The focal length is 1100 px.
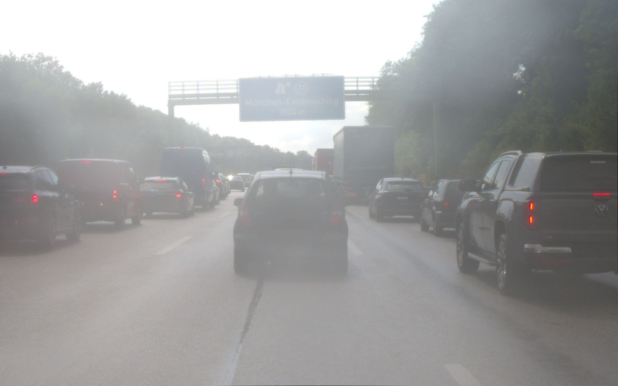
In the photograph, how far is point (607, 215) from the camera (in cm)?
1256

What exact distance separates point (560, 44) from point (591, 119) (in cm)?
717

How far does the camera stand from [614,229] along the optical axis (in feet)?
41.3

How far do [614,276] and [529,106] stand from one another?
6425 cm

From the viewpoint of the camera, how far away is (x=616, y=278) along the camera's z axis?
41.0ft

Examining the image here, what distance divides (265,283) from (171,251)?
6.04 metres

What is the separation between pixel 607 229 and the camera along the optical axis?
495 inches

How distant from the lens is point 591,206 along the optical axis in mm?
12567

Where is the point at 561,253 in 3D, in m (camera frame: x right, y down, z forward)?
(2.90, 0.73, 12.56)

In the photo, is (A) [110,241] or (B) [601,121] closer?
(A) [110,241]

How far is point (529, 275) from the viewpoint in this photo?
13.2m

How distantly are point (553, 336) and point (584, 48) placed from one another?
1841 inches

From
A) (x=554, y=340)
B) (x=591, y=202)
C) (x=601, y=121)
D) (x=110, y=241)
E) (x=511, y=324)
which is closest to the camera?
(x=554, y=340)

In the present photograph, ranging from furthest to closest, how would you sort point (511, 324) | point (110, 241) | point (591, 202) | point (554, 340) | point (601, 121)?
point (601, 121)
point (110, 241)
point (591, 202)
point (511, 324)
point (554, 340)

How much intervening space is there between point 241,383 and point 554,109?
6034 centimetres

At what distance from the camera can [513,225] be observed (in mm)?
12551

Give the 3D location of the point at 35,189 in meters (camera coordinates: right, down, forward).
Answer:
(-5.23, 0.01, 21.28)

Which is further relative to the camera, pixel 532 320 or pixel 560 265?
pixel 560 265

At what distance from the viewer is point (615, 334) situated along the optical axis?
10645mm

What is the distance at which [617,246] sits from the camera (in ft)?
41.4

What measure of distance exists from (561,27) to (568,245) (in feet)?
163

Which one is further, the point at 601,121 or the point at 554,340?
the point at 601,121

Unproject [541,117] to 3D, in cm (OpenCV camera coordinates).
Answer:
(1510, -462, 7114)
